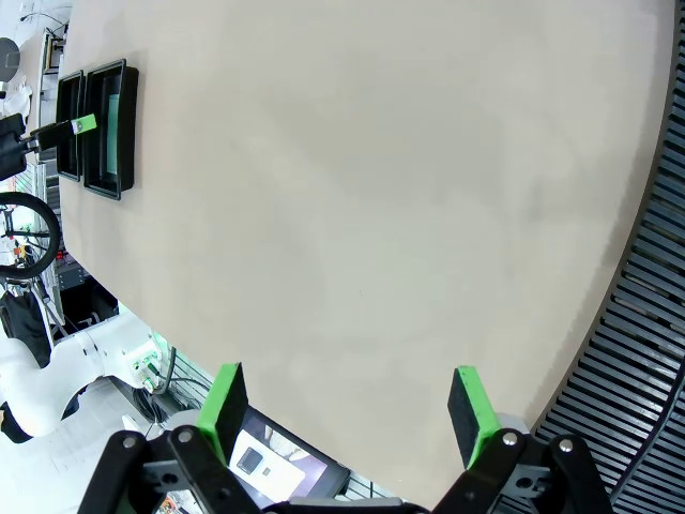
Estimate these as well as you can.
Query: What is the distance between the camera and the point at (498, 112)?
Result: 216 mm
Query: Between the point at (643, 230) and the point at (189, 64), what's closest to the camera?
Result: The point at (643, 230)
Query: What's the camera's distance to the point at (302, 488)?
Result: 559 mm
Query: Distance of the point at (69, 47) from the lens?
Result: 533 mm
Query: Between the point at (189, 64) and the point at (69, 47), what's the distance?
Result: 480 mm
